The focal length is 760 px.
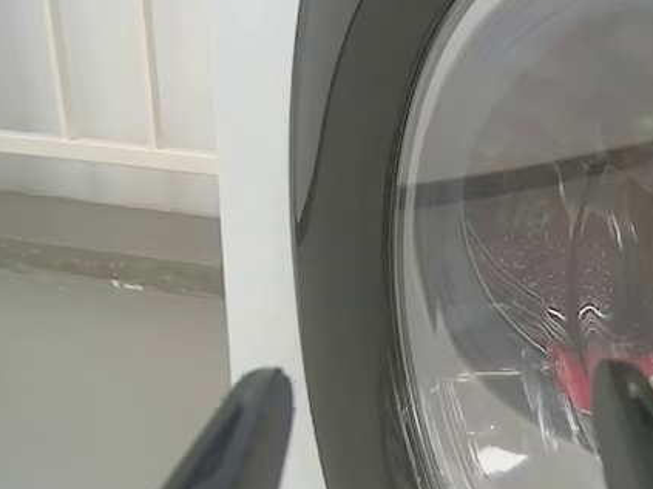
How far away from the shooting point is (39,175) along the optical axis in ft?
4.73

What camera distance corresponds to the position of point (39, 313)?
1.27m

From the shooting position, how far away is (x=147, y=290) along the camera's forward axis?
4.397 feet

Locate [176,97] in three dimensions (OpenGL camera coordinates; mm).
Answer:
(-230, 230, -1249)

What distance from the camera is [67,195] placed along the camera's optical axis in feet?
4.75

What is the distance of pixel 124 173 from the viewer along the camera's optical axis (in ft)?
4.64

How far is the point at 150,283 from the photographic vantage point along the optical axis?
1.34m

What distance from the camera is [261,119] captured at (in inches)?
18.34

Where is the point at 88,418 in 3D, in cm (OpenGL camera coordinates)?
(-29.6, -22.4, -101.6)

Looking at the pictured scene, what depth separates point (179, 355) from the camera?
3.756 feet

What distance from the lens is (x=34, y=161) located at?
4.720 ft
